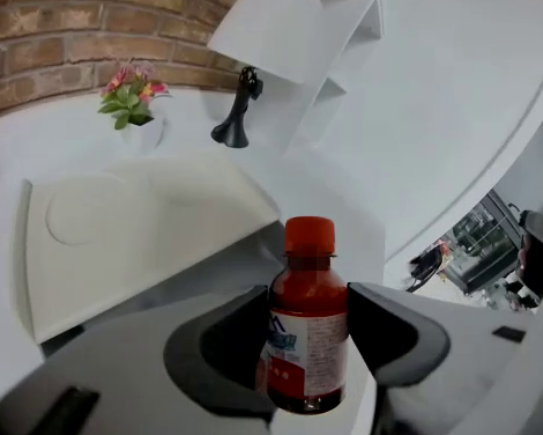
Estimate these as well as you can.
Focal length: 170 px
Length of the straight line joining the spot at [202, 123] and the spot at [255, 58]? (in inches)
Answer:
9.8 inches.
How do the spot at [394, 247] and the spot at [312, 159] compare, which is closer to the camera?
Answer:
The spot at [312, 159].
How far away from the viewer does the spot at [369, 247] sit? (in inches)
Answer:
13.5 inches.
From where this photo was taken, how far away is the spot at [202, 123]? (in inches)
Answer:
16.4 inches.
